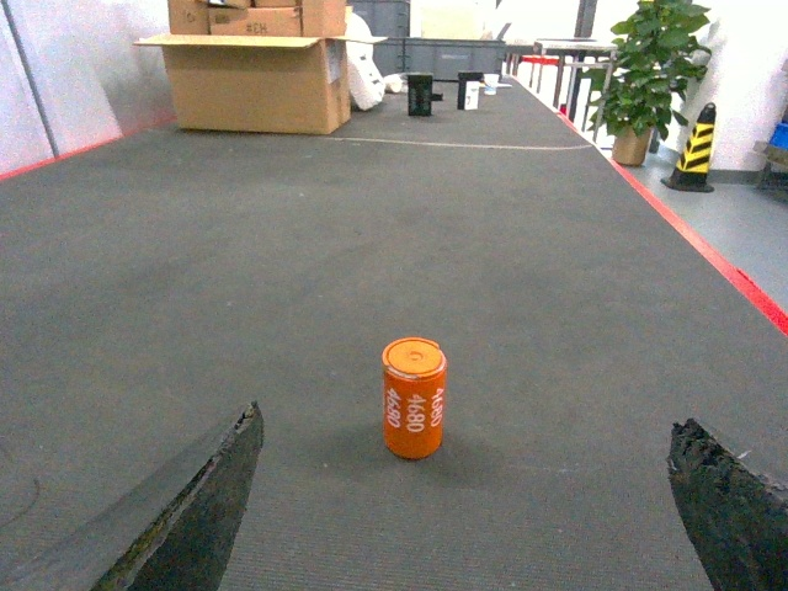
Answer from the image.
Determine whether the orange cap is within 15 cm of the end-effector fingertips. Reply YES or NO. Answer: NO
